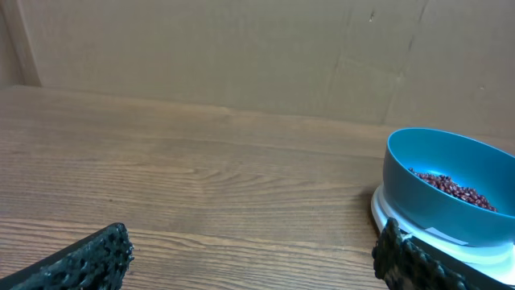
Determine the axial distance between the fingertips and the blue bowl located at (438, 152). approx. 252 millimeters
For a student exercise: find the displacement, in the gripper frame, from the fingertips to the white scale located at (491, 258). 239 millimeters to the right, then 149 millimeters down, then 117 millimeters forward
left or right to line up w/ the blue bowl? right
